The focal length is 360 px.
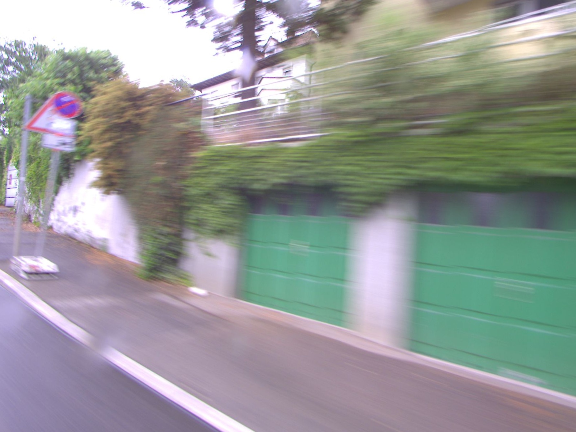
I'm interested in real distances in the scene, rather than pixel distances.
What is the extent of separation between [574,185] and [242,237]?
484 centimetres

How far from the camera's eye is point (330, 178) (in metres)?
5.00

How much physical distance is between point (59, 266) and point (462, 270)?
7.14 metres

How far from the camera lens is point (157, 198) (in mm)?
7084

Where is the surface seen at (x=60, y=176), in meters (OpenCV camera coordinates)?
(-7.06, -1.19, 11.57)

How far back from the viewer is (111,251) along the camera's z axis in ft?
29.4

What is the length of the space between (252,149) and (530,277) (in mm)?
4429

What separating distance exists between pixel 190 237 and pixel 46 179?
333 inches

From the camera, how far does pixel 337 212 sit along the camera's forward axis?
533cm

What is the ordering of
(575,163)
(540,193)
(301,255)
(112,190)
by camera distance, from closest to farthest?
(575,163) < (540,193) < (301,255) < (112,190)

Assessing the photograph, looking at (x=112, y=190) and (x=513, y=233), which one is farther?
(x=112, y=190)

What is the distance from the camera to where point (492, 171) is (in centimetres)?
372

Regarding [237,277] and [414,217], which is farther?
[237,277]

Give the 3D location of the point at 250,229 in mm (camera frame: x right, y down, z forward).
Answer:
(-674, 233, 6411)

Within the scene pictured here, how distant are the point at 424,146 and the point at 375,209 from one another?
99 cm

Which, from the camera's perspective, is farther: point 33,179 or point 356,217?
point 33,179

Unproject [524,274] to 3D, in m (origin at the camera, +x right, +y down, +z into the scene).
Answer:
(2.64, 0.63, 3.80)

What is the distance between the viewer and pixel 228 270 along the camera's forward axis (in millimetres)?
6291

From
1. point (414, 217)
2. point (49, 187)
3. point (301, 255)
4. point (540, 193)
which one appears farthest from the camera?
point (49, 187)

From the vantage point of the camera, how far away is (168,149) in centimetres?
709

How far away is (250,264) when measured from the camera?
634 centimetres

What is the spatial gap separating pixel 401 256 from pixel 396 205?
642 mm

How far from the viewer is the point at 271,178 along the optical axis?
18.6ft
